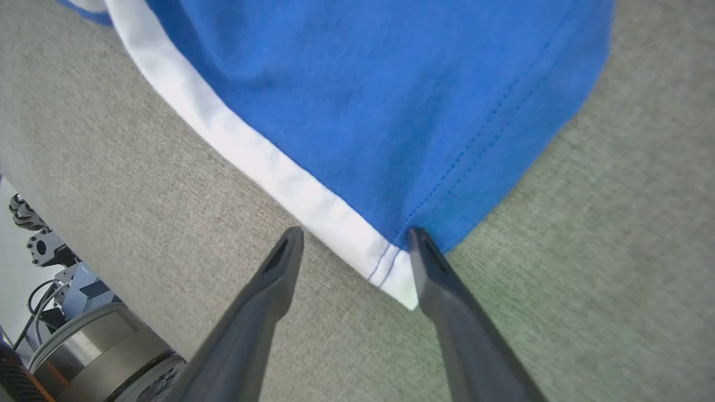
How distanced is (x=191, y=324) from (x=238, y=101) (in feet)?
0.357

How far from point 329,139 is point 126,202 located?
0.349 feet

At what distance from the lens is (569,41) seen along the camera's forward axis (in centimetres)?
7.9

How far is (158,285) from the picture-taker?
135mm

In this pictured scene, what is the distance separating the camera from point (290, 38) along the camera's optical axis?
9.5 centimetres

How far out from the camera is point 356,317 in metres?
0.111

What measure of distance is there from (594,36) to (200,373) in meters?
0.135

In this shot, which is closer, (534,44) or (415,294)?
(534,44)

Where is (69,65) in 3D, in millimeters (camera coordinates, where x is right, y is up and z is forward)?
(-135, 64, 123)

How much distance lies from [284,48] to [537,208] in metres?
0.103

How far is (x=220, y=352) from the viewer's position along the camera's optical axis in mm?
59

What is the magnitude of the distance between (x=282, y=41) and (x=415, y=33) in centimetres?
4.6

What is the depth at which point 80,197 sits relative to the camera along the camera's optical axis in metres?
0.136

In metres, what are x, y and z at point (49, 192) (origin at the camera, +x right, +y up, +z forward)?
(-0.166, 0.004, 0.142)

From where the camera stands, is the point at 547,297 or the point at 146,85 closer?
the point at 547,297

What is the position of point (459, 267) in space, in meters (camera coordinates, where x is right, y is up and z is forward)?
(0.037, -0.024, 0.100)

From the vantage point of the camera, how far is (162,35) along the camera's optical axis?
0.339ft

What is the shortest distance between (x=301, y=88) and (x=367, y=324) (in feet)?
0.307

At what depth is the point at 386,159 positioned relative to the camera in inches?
3.81

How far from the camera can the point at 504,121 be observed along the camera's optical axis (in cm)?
8.7
